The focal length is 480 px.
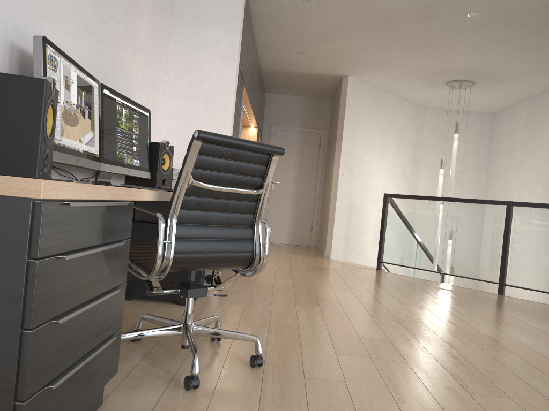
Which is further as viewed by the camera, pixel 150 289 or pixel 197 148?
pixel 150 289

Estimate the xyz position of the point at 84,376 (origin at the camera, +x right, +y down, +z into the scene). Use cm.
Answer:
(-53, 48, 134)

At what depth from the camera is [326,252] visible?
23.0 feet

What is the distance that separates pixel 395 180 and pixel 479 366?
5.79 metres

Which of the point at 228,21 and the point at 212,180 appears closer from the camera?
the point at 212,180

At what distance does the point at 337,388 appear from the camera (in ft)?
6.49

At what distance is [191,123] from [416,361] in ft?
8.51

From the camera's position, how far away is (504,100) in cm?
752

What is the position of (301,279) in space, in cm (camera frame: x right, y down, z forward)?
(27, 75, 477)

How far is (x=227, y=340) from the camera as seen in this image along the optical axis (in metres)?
2.50

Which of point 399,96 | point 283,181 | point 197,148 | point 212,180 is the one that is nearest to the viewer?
point 197,148

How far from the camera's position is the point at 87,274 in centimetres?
128

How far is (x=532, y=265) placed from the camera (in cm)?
487

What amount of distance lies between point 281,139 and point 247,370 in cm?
678

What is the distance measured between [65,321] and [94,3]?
1.97 meters

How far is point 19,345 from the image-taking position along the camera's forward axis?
1011 millimetres

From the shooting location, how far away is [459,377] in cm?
227

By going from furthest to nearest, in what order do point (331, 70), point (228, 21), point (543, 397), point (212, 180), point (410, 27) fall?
point (331, 70) → point (410, 27) → point (228, 21) → point (543, 397) → point (212, 180)

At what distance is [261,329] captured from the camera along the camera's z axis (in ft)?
9.12

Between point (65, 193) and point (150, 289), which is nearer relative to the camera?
point (65, 193)

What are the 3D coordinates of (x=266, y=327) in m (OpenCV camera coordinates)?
(-0.05, 0.73, 2.83)

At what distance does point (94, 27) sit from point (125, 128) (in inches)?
22.2

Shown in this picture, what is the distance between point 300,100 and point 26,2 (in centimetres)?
691
